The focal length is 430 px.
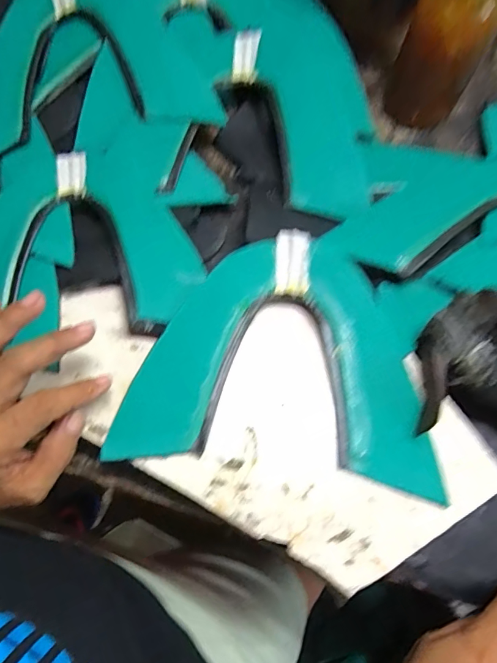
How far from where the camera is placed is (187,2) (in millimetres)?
425

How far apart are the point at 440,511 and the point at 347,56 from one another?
404 mm

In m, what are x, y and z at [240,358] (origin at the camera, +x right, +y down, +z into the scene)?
(-0.007, 0.022, 0.296)

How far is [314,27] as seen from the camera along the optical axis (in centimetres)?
45.0

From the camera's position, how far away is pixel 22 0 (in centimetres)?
42.9

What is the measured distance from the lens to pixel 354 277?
0.327 metres

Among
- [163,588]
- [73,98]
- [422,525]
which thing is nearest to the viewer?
[422,525]

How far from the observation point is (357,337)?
12.03 inches

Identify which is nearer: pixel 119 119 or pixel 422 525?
pixel 422 525

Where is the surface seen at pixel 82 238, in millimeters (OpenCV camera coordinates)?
(-126, -64, 332)

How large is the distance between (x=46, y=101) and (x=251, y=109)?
0.172m

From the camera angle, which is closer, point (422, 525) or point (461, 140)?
point (422, 525)

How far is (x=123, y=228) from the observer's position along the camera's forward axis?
33.9 cm

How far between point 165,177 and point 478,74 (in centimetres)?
30.6

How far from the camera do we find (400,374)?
30.4 centimetres

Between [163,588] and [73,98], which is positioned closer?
[163,588]

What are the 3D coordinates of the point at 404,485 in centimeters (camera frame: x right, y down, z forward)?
(9.8, 10.1, 26.9)

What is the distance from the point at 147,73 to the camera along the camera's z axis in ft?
1.296

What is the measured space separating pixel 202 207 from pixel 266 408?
0.173 m

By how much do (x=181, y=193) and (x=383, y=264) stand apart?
16.3cm

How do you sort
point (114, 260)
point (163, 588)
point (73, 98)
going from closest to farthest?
point (114, 260), point (163, 588), point (73, 98)

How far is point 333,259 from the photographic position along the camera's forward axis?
0.328 meters

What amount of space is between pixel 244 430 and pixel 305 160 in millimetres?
226
